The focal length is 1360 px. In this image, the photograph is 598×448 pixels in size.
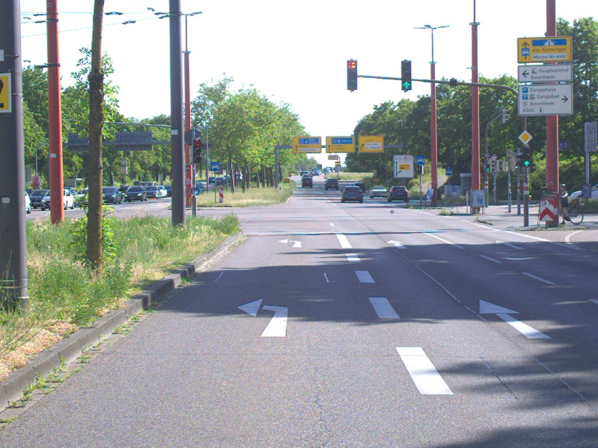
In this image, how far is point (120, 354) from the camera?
41.0ft

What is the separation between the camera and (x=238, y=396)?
994cm

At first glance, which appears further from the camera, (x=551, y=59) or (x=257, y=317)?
(x=551, y=59)

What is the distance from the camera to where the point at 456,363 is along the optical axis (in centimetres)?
1209

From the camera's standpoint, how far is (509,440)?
8.46 meters

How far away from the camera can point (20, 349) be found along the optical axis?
424 inches

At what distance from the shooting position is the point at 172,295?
19.0 metres

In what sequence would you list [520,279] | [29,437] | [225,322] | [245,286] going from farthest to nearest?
[520,279], [245,286], [225,322], [29,437]

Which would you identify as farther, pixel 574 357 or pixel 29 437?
pixel 574 357

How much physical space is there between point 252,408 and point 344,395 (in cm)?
84

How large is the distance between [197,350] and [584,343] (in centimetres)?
404

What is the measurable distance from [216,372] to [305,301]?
7.26 metres

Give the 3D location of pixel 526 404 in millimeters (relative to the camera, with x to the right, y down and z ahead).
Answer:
(1675, 1318, 9987)

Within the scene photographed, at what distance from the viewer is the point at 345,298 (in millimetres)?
18984

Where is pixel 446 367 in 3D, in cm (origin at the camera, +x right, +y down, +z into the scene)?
(129, 125, 1190)

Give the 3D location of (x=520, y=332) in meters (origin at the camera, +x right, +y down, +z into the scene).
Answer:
(2.44, 1.18, 14.94)

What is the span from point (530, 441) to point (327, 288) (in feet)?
40.8

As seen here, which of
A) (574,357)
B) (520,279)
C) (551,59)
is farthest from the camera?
(551,59)

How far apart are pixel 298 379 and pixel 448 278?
503 inches

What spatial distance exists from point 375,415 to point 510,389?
5.88ft

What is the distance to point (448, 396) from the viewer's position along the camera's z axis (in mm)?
10269

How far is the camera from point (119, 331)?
14110mm

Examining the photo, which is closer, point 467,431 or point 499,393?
point 467,431
